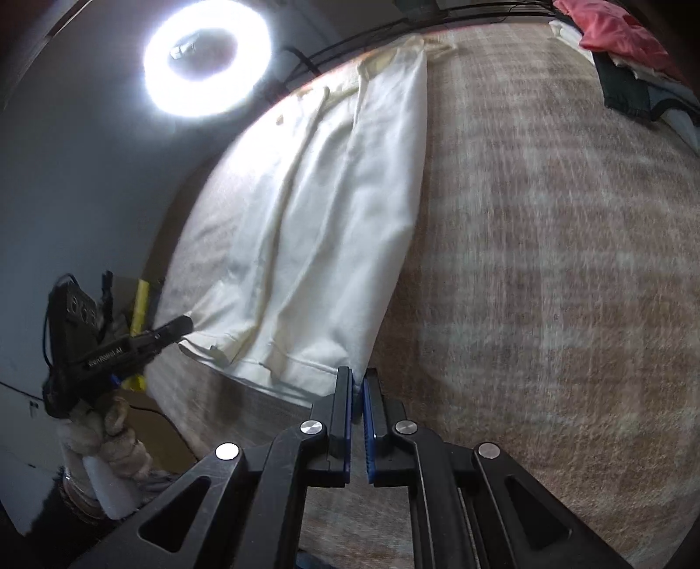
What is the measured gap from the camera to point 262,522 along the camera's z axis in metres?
0.04

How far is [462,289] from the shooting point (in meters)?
0.13

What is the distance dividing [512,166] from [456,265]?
0.08 meters

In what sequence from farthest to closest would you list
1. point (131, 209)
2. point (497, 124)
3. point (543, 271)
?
point (131, 209) > point (497, 124) > point (543, 271)

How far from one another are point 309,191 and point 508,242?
17.1 cm

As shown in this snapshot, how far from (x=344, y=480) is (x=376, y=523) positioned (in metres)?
0.08

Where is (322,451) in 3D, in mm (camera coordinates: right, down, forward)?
(-9, 45, 72)

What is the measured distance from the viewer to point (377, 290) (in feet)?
0.47

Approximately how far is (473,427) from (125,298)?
2.75 metres

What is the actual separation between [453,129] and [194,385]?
383 millimetres

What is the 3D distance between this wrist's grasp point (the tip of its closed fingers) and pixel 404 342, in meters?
0.03

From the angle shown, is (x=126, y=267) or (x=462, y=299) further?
(x=126, y=267)

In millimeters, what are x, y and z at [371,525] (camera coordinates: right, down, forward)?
(10, 120, 108)

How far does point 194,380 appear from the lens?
291 mm

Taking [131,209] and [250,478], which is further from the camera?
[131,209]

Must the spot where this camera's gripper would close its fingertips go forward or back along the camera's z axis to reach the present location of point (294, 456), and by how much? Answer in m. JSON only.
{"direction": "back", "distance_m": 0.065}

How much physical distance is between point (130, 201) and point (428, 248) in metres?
2.65

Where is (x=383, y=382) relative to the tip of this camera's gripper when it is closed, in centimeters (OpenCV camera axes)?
(1.5, 0.5, 0.7)

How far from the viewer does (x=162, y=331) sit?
0.21 m

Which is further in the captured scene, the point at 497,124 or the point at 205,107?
the point at 205,107

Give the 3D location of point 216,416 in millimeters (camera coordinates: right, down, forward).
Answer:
(-141, 119, 237)

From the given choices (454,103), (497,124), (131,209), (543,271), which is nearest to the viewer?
(543,271)

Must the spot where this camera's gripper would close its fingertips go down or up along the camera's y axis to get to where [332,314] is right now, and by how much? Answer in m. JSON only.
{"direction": "up", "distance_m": 0.030}

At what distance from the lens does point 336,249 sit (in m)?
0.18

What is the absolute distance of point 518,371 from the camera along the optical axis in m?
0.10

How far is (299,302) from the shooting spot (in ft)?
0.58

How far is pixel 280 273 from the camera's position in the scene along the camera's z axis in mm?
203
